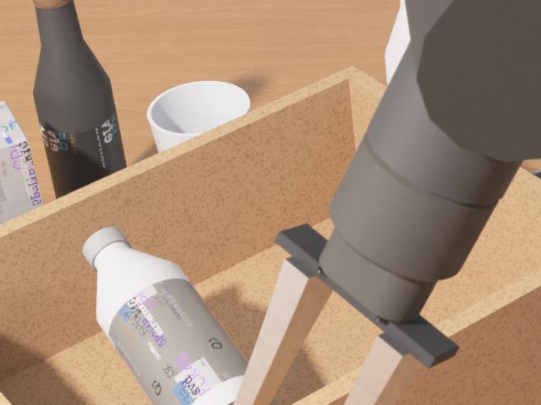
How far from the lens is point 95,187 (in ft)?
3.754

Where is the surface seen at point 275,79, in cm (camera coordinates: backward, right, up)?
(-147.7, 0.5, 11.3)

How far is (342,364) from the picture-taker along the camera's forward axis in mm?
1138

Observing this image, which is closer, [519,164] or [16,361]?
[519,164]

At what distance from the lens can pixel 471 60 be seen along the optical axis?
0.583 m

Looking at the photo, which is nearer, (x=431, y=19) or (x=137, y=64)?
(x=431, y=19)

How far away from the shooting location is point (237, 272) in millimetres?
1239

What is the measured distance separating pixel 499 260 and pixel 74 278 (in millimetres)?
306

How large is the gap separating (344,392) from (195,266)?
30.8cm

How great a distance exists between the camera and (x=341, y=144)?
1.257 metres

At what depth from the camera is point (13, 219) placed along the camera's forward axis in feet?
3.682

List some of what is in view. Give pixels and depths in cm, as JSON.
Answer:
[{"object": "bottle", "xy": [162, 326], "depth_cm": 100.9}]

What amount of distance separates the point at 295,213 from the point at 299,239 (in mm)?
564

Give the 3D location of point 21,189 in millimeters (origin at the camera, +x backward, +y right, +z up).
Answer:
(-1141, -176, 9)

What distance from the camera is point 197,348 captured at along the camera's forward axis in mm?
998

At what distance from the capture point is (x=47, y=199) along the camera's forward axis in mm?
1355

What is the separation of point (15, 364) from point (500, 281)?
35.6 cm

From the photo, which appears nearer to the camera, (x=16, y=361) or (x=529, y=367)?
(x=529, y=367)
